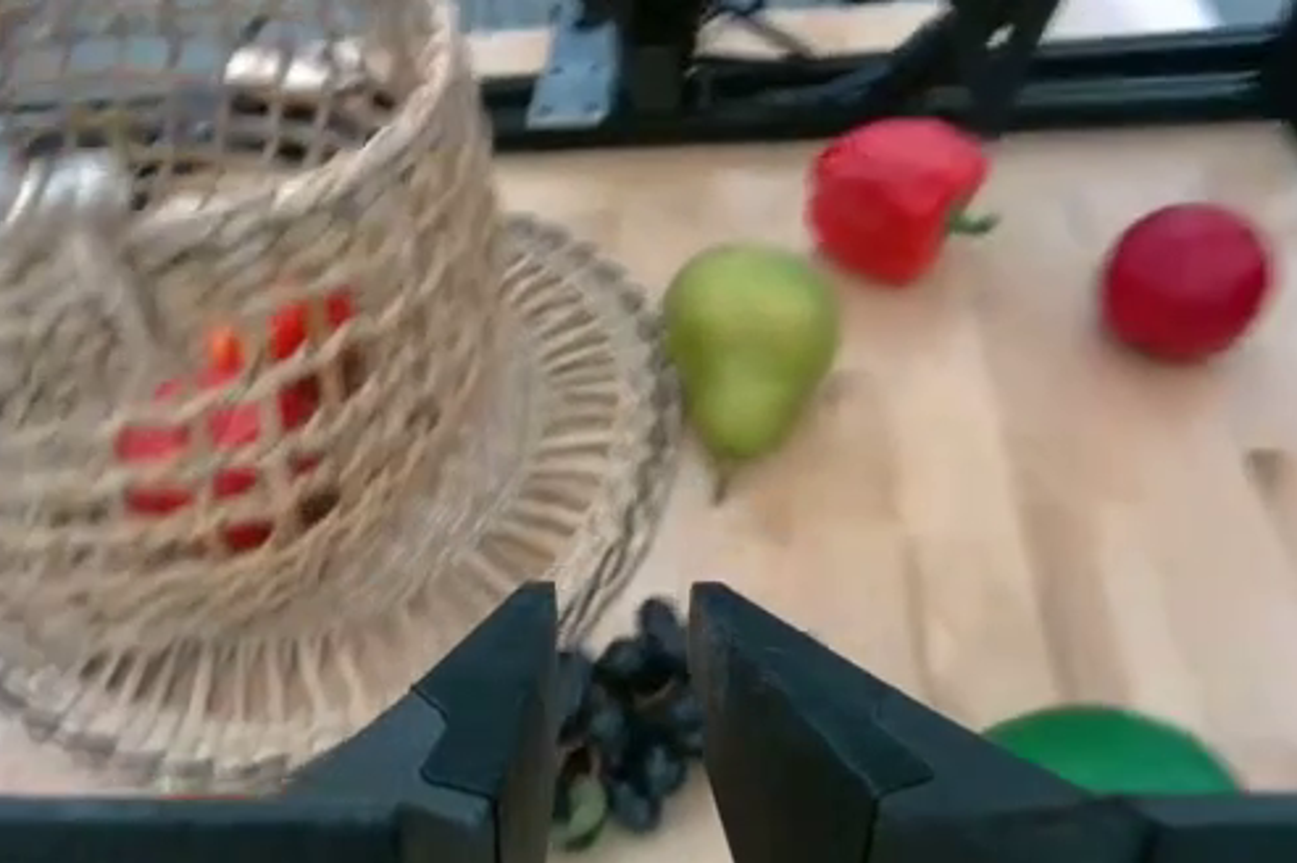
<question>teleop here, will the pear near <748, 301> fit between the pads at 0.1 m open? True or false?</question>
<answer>True</answer>
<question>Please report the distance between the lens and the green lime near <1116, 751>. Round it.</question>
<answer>0.24 m</answer>
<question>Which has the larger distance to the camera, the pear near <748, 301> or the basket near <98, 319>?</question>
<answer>The pear</answer>
